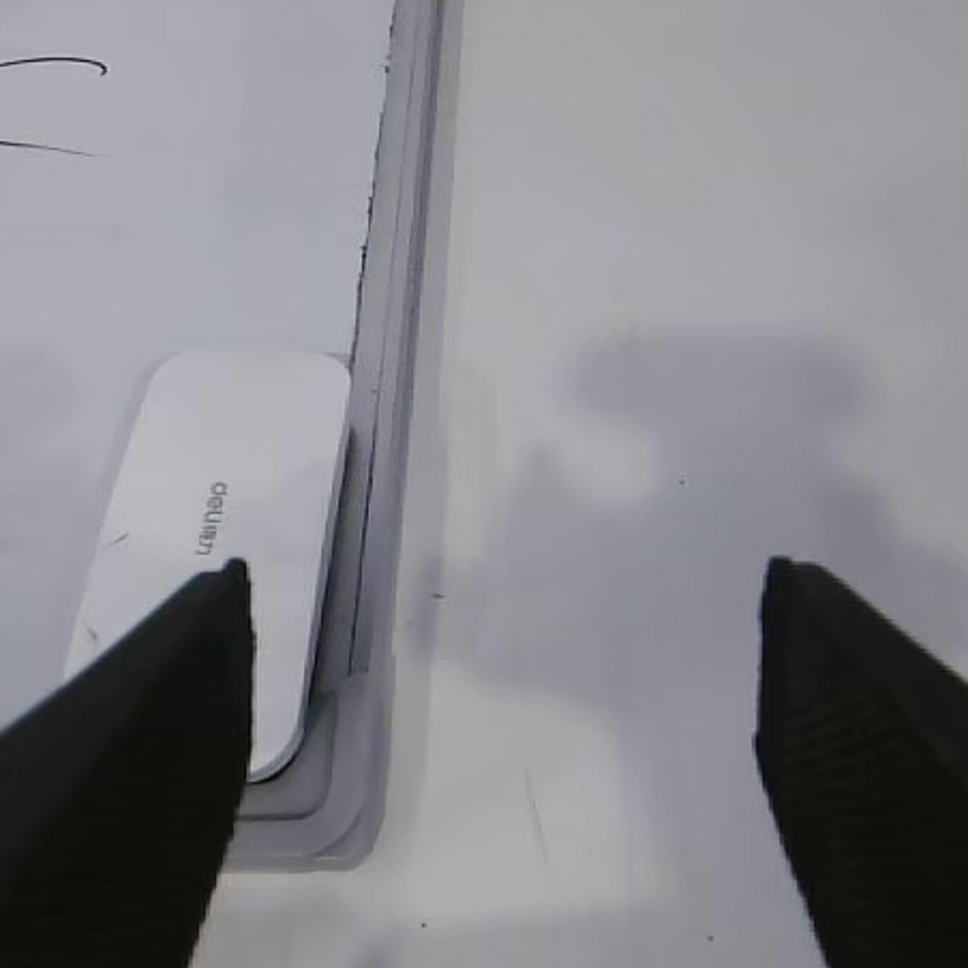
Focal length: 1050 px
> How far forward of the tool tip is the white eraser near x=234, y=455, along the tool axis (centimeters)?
~17.6cm
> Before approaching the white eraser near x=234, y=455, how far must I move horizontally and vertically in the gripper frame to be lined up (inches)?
left 2.9in; down 2.5in
